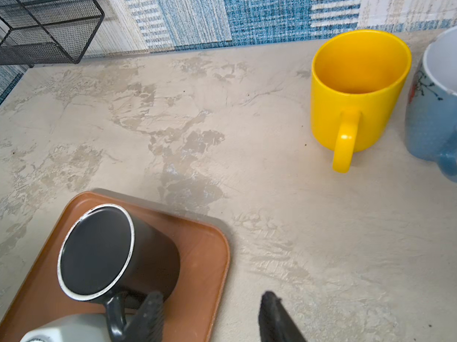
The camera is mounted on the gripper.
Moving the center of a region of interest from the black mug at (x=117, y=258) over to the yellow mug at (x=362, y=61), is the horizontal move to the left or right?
Right.
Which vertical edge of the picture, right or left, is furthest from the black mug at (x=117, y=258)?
Right.
